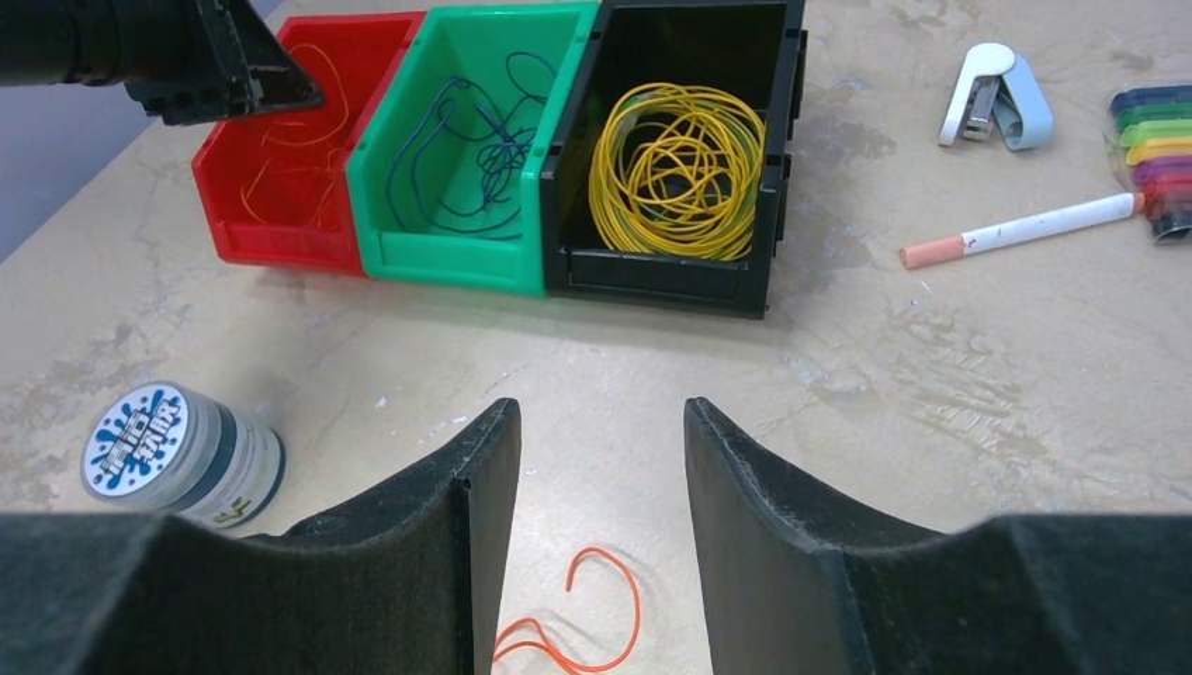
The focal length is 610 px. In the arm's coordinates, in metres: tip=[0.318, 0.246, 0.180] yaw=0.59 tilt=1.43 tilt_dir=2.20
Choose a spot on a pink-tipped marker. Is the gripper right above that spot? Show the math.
Pink-tipped marker: at (1098, 211)
Where the gripper would land: (682, 552)
Error right in the image ≈ 0.231 m
Error up in the image ≈ 0.160 m
Image right, in the arm's axes = (cos(yaw), sin(yaw)) = (cos(0.59), sin(0.59)) = (0.831, 0.556)
Image up, in the arm's axes = (-sin(yaw), cos(yaw)) = (-0.556, 0.831)
Move = error right × image right + error up × image up = 0.231 × (0.831, 0.556) + 0.160 × (-0.556, 0.831) = (0.103, 0.261) m
New position = tip + move = (0.318, 0.246) + (0.103, 0.261) = (0.421, 0.507) m
Length of the move = √(0.103² + 0.261²) = 0.281 m
Lined up (within 0.02 m)? 0.281 ≥ 0.02, so no
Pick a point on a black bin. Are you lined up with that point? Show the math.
Black bin: at (726, 45)
Where the gripper would land: (682, 552)
Error right in the image ≈ 0.051 m
Error up in the image ≈ 0.280 m
Image right, in the arm's axes = (cos(yaw), sin(yaw)) = (cos(0.59), sin(0.59)) = (0.831, 0.556)
Image up, in the arm's axes = (-sin(yaw), cos(yaw)) = (-0.556, 0.831)
Move = error right × image right + error up × image up = 0.051 × (0.831, 0.556) + 0.280 × (-0.556, 0.831) = (-0.113, 0.261) m
New position = tip + move = (0.318, 0.246) + (-0.113, 0.261) = (0.205, 0.507) m
Length of the move = √((-0.113)² + 0.261²) = 0.284 m
Lined up (within 0.02 m)? 0.284 ≥ 0.02, so no
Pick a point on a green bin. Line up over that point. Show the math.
Green bin: at (444, 165)
Where the gripper would land: (682, 552)
Error right in the image ≈ -0.145 m
Error up in the image ≈ 0.257 m
Image right, in the arm's axes = (cos(yaw), sin(yaw)) = (cos(0.59), sin(0.59)) = (0.831, 0.556)
Image up, in the arm's axes = (-sin(yaw), cos(yaw)) = (-0.556, 0.831)
Move = error right × image right + error up × image up = -0.145 × (0.831, 0.556) + 0.257 × (-0.556, 0.831) = (-0.263, 0.133) m
New position = tip + move = (0.318, 0.246) + (-0.263, 0.133) = (0.055, 0.379) m
Length of the move = √((-0.263)² + 0.133²) = 0.295 m
Lined up to begin with (within 0.02 m)? 0.295 ≥ 0.02, so no
